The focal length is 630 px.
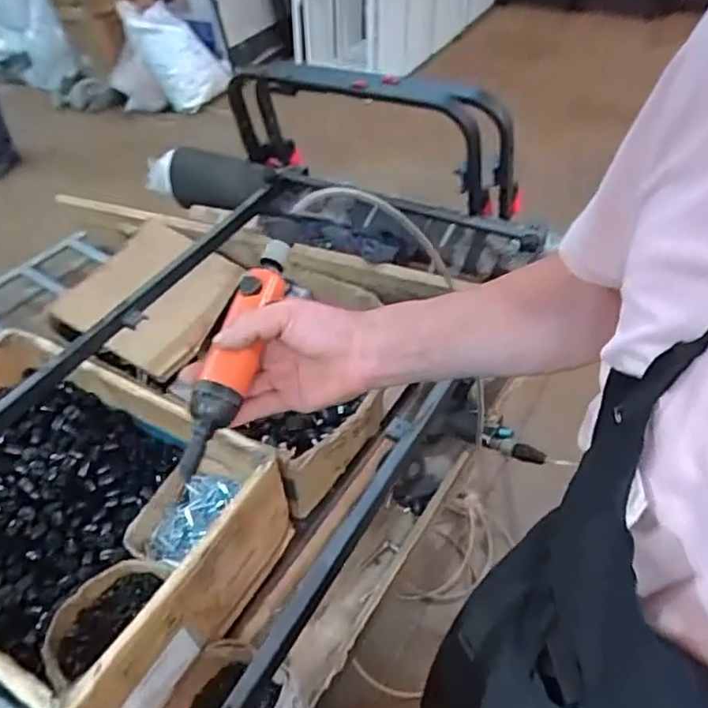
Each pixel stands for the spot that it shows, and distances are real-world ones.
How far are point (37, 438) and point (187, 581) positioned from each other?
1.332 feet

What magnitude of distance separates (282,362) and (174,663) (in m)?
0.399

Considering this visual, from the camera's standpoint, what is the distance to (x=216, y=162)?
1326mm

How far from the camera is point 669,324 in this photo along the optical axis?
31.1cm

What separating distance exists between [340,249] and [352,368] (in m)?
0.579

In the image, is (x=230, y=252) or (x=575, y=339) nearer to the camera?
(x=575, y=339)

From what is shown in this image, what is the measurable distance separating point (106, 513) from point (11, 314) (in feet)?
6.197

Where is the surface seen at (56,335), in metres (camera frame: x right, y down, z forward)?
(-0.490, -0.030, 1.040)

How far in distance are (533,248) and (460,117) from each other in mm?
261

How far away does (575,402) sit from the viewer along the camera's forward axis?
100.5 cm

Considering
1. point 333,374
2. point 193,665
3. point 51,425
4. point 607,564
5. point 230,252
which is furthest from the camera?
point 230,252

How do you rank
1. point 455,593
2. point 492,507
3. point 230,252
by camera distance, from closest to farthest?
point 230,252 < point 455,593 < point 492,507

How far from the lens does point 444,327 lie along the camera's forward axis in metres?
0.526

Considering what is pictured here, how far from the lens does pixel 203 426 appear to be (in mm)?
497

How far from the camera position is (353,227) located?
108.0cm

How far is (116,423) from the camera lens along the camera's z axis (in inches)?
37.05

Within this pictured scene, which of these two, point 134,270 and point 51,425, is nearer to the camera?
point 51,425

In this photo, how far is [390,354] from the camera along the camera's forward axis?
1.699ft

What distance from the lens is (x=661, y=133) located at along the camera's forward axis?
328mm

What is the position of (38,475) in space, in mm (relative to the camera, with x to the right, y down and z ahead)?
(-455, 175, 910)

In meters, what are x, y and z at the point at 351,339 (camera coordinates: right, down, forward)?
(-0.002, -0.012, 0.514)

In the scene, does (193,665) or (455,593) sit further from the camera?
(455,593)
